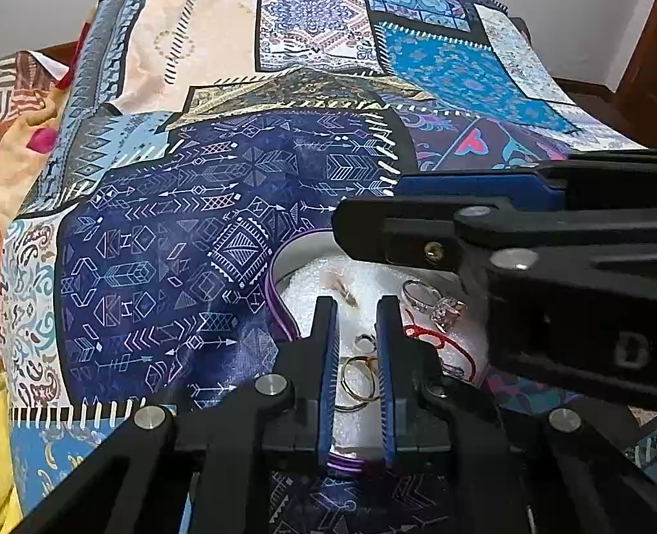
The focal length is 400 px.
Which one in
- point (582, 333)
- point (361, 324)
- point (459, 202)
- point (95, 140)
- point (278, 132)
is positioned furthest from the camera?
point (95, 140)

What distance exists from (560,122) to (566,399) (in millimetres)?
448

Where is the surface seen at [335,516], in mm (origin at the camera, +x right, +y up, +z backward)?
(1, -97, -131)

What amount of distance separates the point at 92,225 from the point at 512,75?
2.029 feet

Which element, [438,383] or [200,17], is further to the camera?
[200,17]

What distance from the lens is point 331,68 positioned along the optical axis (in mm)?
443

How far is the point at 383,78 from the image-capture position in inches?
15.61

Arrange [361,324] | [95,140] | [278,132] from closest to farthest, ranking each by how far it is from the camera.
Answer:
1. [361,324]
2. [278,132]
3. [95,140]

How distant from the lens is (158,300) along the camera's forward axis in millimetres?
171

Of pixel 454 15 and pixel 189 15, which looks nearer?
pixel 189 15

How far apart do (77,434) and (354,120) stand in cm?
25.1

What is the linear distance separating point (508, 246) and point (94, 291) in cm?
18.4

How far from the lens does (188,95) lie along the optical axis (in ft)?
1.21

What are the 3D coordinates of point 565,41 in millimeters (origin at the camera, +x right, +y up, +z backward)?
(1141, 1058, -1436)

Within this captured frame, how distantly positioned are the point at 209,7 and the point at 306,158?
1.299 ft

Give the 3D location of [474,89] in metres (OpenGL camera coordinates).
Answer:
(0.201, 0.242, -0.482)

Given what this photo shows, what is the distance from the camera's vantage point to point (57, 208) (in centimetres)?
22.1

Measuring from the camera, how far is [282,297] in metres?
0.17

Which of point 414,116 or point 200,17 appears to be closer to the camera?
point 414,116

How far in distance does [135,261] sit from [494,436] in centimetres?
17.3

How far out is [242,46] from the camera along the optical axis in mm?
442

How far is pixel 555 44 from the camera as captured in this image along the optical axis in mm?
1448

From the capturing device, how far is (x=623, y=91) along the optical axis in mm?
1547
